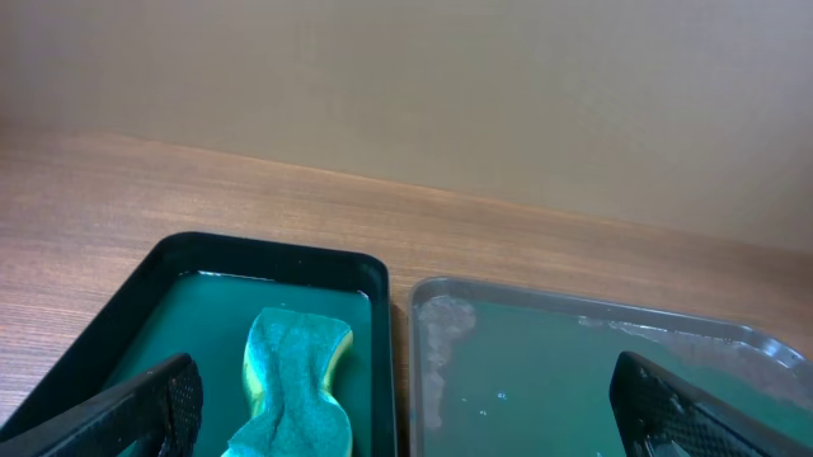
### Which way should I jog the tool to line it up with the sponge, left or right?
a) right
b) left
b

### Would the sponge remain out ahead of the end effector after it moves 100 millimeters forward?
a) No
b) Yes
a

